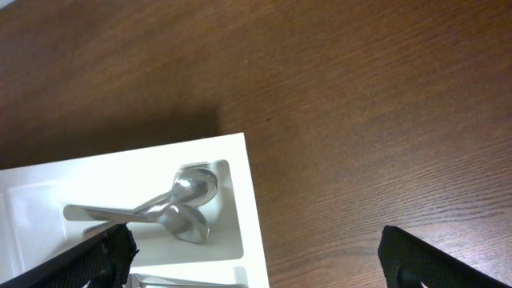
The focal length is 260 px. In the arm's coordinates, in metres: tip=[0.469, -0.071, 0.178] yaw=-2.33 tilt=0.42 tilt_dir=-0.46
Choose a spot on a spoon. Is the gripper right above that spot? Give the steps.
Spoon: at (182, 219)
Where the gripper would land: (277, 171)
Gap right in the image ≈ -0.100 m
Gap up in the image ≈ -0.052 m
Image right, in the arm's axes = (cos(yaw), sin(yaw)) = (cos(-2.33), sin(-2.33)) = (-0.688, -0.725)
Image up, in the arm's axes = (-sin(yaw), cos(yaw)) = (0.725, -0.688)
Move = gap right × image right + gap up × image up = -0.100 × (-0.688, -0.725) + (-0.052) × (0.725, -0.688) = (0.031, 0.108) m
Target = tip + move = (0.469, -0.071) + (0.031, 0.108) = (0.500, 0.037) m
Length of the move = √(0.031² + 0.108²) = 0.112 m
Lined up (within 0.02 m)? 0.112 ≥ 0.02, so no
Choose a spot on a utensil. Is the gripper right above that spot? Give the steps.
Utensil: at (194, 189)
Where the gripper would land: (277, 171)
Gap right in the image ≈ -0.085 m
Gap up in the image ≈ -0.018 m
Image right, in the arm's axes = (cos(yaw), sin(yaw)) = (cos(-2.33), sin(-2.33)) = (-0.688, -0.725)
Image up, in the arm's axes = (-sin(yaw), cos(yaw)) = (0.725, -0.688)
Move = gap right × image right + gap up × image up = -0.085 × (-0.688, -0.725) + (-0.018) × (0.725, -0.688) = (0.045, 0.074) m
Target = tip + move = (0.469, -0.071) + (0.045, 0.074) = (0.514, 0.003) m
Length of the move = √(0.045² + 0.074²) = 0.087 m
Lined up (within 0.02 m)? 0.087 ≥ 0.02, so no
